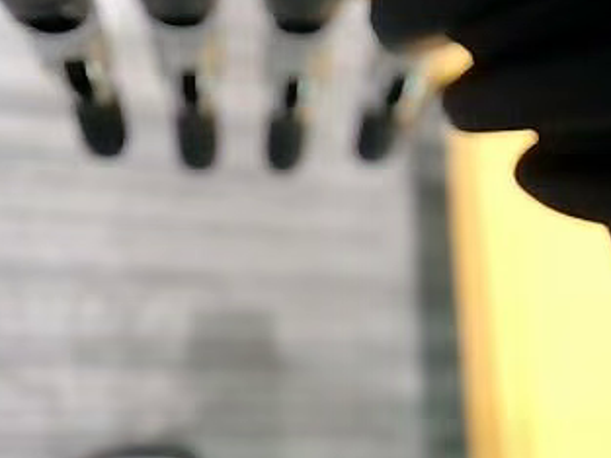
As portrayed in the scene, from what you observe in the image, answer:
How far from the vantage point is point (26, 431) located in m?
0.500

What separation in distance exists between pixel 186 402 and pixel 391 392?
22.0cm

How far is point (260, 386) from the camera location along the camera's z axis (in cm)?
58.9

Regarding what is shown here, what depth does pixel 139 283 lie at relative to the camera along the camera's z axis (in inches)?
22.86

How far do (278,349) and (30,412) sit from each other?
9.94 inches

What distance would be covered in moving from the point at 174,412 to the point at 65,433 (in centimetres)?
10.5

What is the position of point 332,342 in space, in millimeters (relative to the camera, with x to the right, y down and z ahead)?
(28, 121, 631)

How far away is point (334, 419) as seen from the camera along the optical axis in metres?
0.604

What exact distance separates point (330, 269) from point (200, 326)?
6.32 inches

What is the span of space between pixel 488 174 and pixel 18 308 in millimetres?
444

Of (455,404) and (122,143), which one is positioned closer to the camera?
(122,143)

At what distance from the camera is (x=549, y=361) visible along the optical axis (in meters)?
0.484

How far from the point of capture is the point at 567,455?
46.2 centimetres

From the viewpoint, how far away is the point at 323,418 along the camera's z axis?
600 mm

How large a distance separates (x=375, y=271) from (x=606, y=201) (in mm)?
606

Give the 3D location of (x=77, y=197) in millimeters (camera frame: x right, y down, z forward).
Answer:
(-236, -33, 588)

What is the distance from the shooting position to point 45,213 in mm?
571

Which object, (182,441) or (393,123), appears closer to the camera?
(393,123)

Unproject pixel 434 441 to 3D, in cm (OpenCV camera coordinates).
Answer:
(13.3, 22.5, 63.3)

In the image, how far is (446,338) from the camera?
0.677 meters

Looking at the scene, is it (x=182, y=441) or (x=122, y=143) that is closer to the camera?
(x=122, y=143)
